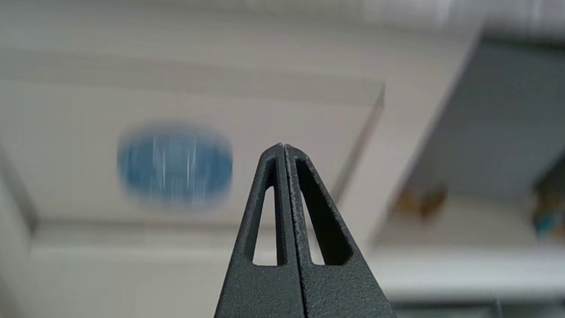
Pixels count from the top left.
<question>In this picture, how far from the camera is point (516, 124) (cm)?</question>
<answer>Approximately 58.2 cm.</answer>
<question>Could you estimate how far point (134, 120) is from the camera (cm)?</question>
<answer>It's about 27.3 cm away.</answer>
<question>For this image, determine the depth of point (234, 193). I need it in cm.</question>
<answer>About 35.2 cm from the camera.</answer>
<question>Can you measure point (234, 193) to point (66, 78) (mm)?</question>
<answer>My estimate is 176 mm.</answer>
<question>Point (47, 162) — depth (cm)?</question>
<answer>29.2 cm or so.</answer>
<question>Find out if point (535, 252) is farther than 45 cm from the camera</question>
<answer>yep</answer>
